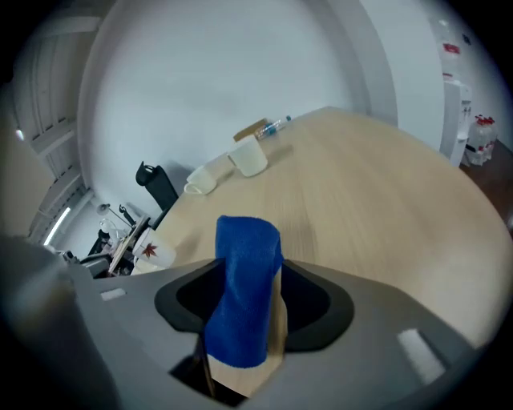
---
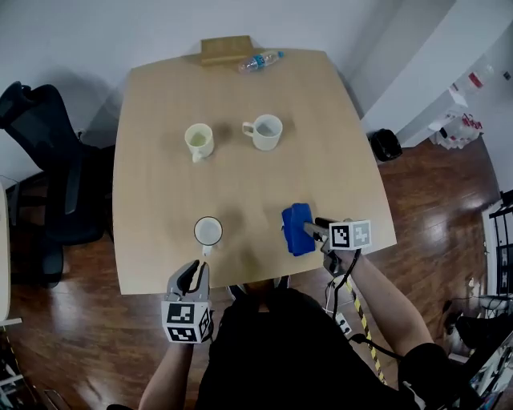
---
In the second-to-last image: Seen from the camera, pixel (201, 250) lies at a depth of 0.237 m.
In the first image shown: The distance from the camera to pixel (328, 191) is 0.177 m.
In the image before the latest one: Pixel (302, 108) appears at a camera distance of 0.598 m.
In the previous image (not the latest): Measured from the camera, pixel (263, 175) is 0.323 m away.
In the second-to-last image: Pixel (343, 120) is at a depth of 0.325 m.
